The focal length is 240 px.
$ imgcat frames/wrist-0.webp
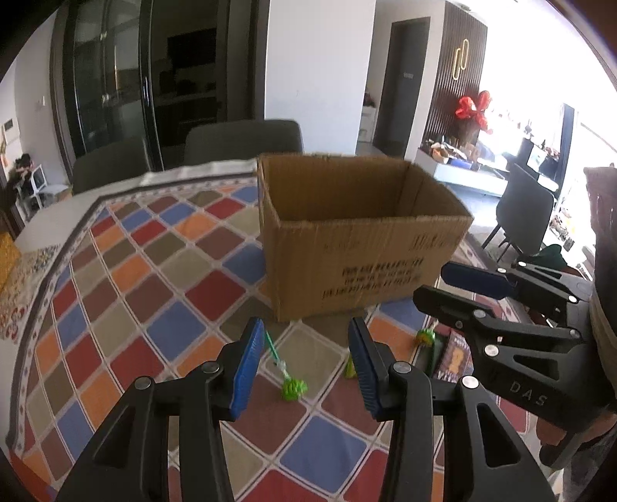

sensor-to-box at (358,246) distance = 0.21 metres
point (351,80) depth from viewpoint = 1.08 metres
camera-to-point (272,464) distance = 0.17 metres
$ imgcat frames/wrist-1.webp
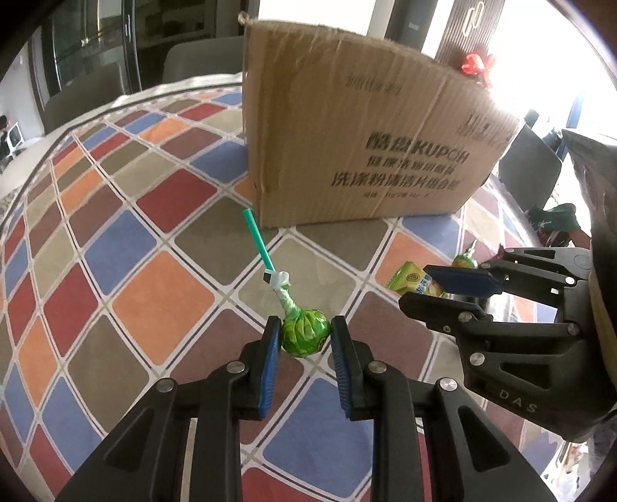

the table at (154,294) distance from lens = 0.15 metres
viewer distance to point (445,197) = 0.20 metres
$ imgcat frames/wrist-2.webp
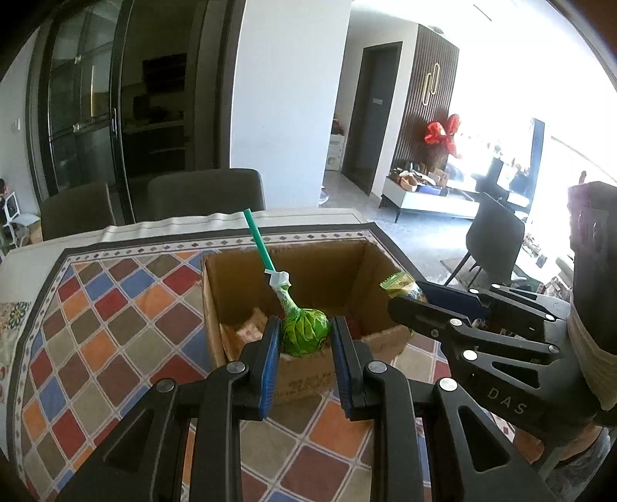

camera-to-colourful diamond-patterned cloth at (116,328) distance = 0.31 metres
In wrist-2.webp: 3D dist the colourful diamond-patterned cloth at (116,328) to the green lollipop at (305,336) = 0.40 metres
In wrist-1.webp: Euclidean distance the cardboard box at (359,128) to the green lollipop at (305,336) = 0.12 metres
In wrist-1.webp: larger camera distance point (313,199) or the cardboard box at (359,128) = point (313,199)
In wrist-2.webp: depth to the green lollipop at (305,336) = 0.11 metres
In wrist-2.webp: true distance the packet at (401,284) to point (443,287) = 0.03 metres
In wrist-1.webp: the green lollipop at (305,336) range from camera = 0.11 metres
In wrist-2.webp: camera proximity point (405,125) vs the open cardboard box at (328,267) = the open cardboard box at (328,267)
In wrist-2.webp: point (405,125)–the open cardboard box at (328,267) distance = 2.48 metres
